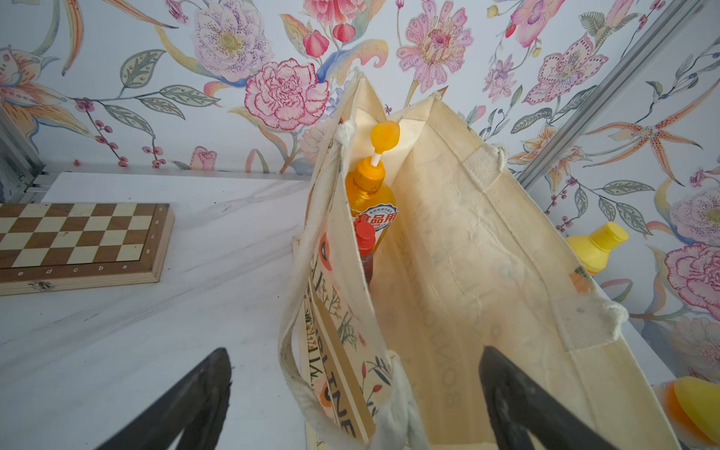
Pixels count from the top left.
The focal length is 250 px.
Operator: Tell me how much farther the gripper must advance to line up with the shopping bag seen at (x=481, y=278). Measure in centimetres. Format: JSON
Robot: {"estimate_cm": 14}
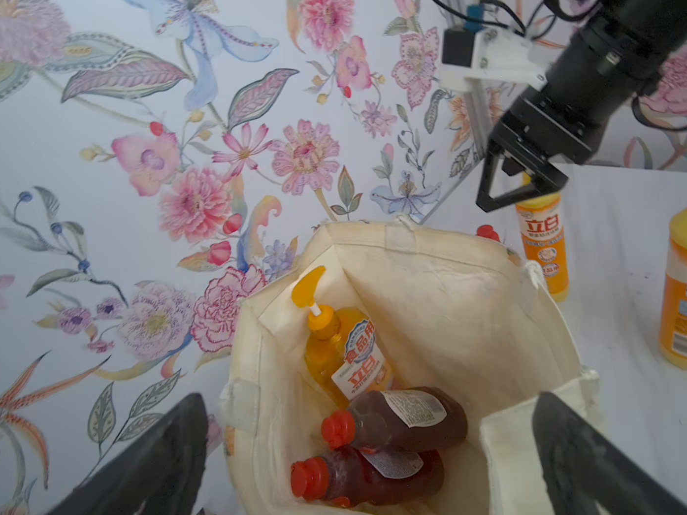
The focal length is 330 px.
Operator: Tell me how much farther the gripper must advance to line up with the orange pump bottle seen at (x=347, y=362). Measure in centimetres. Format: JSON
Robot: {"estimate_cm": 21}
